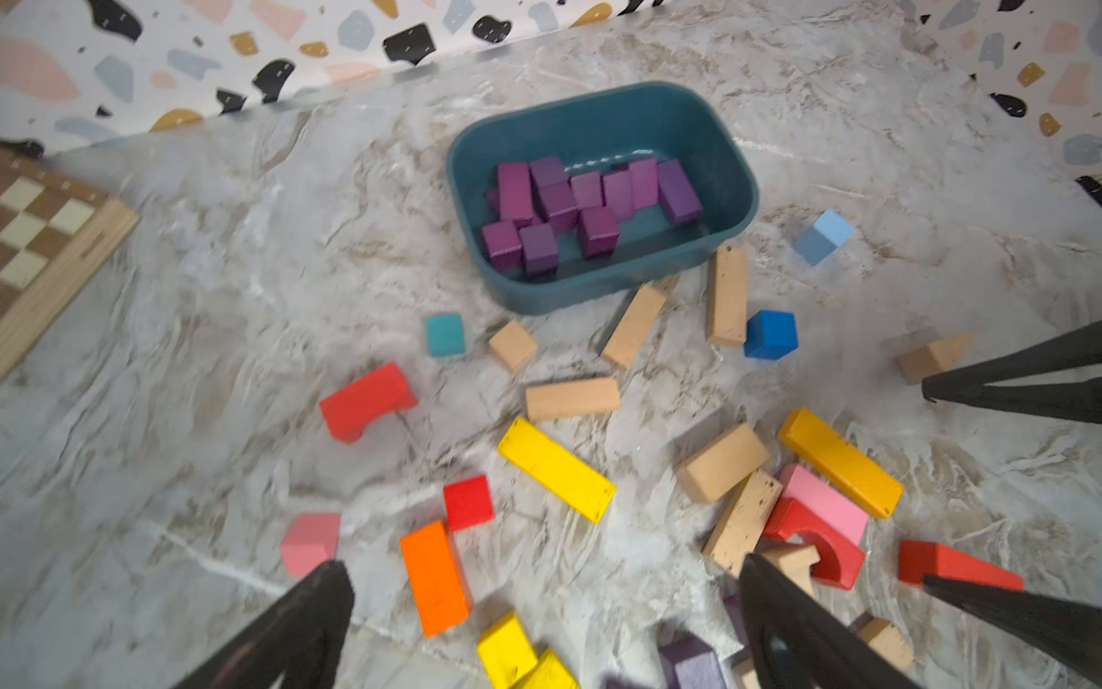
[request] If every pixel's x is replaced by image width minus x, does the yellow bar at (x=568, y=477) then sit to the right or left of the pink block at (x=805, y=489)?
[reply] Right
[request] If arms enter from the left and right edges of the photo and the nearer arm always does the grasp, should the right arm take the pink block at (x=805, y=489)?
[reply] Yes
[request] Scanning the photo from top to bottom, which of the purple cube at (x=679, y=199) or the pink block at (x=805, y=489) would you reach first?
[reply] The purple cube
